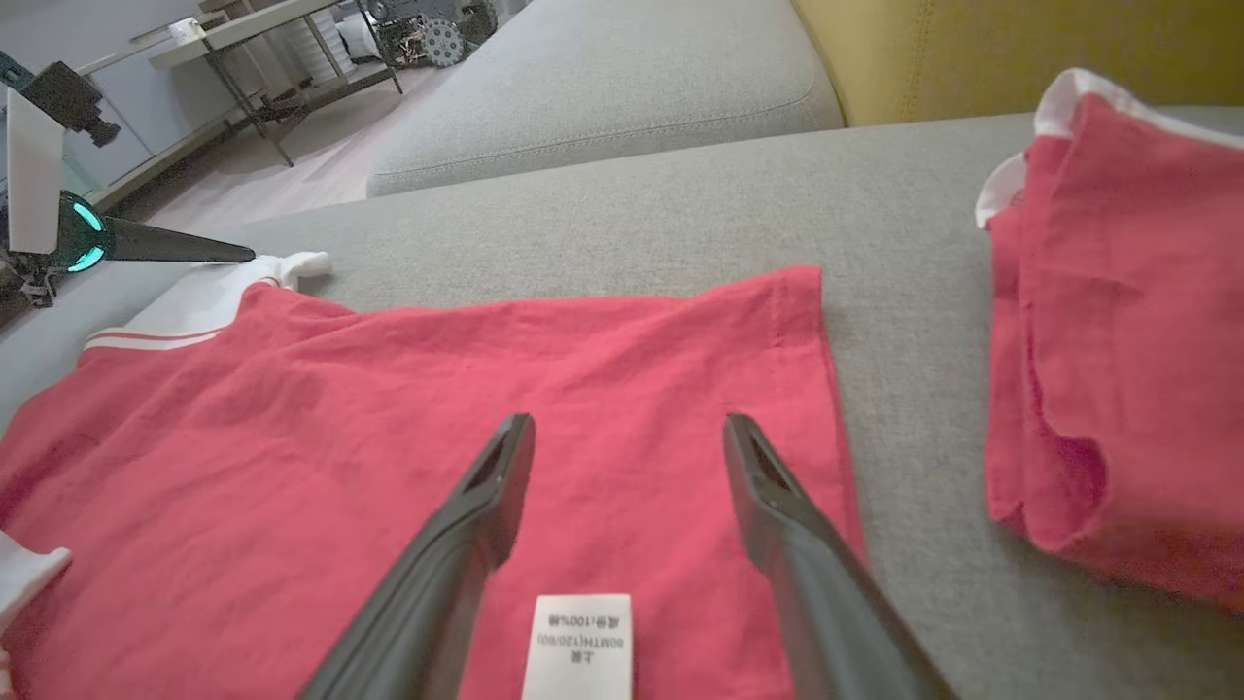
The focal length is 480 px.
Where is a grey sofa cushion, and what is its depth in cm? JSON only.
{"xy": [606, 79], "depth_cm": 51.8}
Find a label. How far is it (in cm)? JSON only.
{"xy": [580, 649], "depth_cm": 11.9}
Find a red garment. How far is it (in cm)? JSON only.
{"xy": [1116, 406], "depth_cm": 10.8}
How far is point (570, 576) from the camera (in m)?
0.14
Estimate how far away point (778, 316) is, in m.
0.17
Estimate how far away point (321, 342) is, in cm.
20.2
